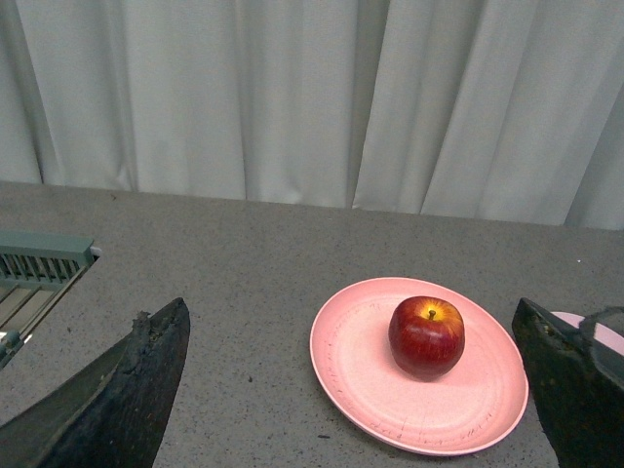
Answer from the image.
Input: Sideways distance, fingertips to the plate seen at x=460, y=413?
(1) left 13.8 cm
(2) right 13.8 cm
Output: (2) right 13.8 cm
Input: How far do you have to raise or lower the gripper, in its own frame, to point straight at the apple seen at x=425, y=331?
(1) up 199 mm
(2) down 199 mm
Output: (2) down 199 mm
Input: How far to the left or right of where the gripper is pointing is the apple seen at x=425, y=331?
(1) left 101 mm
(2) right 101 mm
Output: (2) right 101 mm
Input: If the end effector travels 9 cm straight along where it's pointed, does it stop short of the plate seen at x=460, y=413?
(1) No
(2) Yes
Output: (2) Yes
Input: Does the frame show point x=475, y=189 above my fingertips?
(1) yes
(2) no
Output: (1) yes
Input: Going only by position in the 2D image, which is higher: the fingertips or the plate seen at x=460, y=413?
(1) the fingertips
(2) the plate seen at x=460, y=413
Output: (1) the fingertips
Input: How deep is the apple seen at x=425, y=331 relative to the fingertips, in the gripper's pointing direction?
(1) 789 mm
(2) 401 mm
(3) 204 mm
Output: (3) 204 mm
